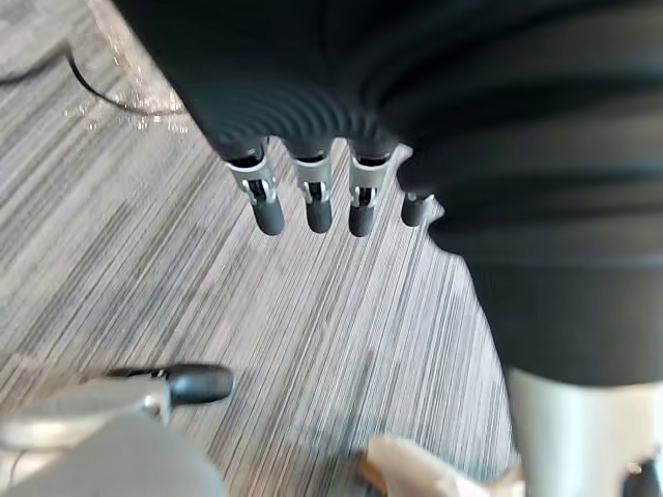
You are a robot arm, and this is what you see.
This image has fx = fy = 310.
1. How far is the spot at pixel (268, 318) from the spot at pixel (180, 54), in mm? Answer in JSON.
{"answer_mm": 608}
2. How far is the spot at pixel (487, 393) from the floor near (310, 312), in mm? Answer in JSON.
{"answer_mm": 469}
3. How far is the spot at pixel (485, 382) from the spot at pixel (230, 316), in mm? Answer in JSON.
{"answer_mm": 608}
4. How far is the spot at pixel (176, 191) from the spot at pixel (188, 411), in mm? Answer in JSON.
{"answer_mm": 424}
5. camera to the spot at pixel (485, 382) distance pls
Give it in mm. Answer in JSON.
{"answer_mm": 753}
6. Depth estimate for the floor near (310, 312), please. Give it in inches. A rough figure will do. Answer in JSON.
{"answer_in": 27}
